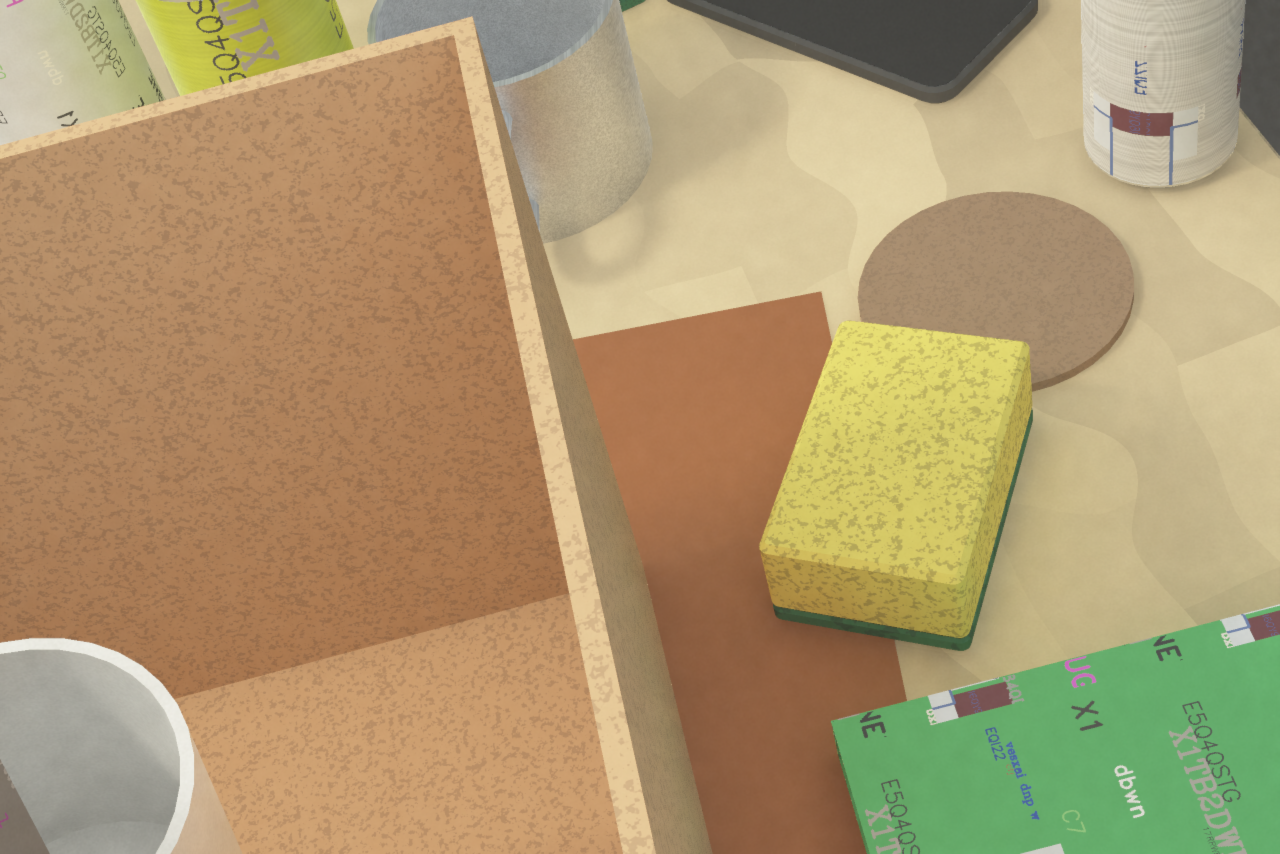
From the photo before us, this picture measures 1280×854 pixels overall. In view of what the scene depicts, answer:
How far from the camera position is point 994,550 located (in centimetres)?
60.1

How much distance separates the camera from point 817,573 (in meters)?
0.58

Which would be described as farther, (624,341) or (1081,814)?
(624,341)

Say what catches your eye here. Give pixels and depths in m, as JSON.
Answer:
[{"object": "coaster", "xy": [1006, 278], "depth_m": 0.675}]

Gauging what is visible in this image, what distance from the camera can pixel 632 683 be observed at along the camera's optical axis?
37.9cm

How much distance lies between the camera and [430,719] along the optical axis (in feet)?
1.98

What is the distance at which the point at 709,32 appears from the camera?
0.80m

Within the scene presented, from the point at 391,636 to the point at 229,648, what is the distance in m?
0.05

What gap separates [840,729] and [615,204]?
0.26 m

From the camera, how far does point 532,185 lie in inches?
28.06

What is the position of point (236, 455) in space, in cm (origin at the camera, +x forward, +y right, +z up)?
(55.0, -11.2, -0.8)

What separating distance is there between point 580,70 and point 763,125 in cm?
9.5

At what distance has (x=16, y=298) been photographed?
49.4 centimetres

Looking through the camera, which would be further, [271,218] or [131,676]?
[271,218]

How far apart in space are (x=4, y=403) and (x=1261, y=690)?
1.133 feet

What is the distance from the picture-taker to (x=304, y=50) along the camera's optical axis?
70.1 cm

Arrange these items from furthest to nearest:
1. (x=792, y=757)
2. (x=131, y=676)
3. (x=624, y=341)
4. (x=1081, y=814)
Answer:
1. (x=624, y=341)
2. (x=792, y=757)
3. (x=1081, y=814)
4. (x=131, y=676)

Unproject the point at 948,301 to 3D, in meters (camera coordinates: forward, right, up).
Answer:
(0.673, 0.105, 0.043)
